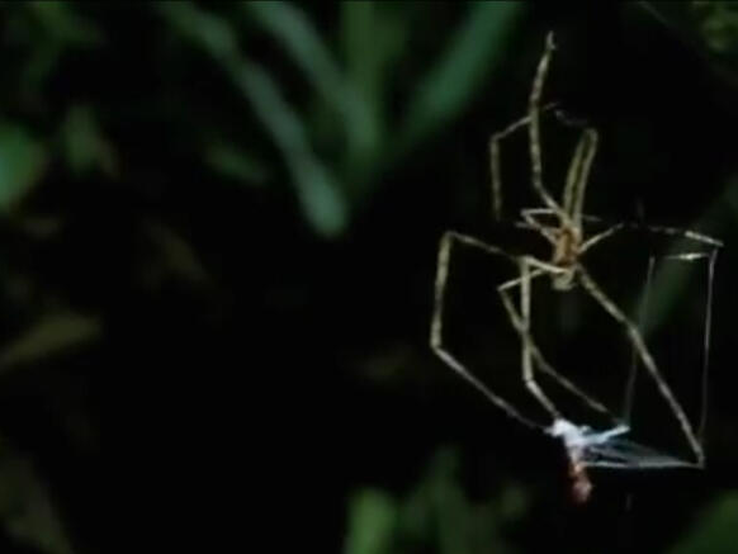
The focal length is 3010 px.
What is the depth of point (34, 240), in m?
0.709
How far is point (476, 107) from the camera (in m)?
0.711
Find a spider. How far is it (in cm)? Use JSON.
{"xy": [563, 278], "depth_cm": 67.1}
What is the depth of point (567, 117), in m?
0.687
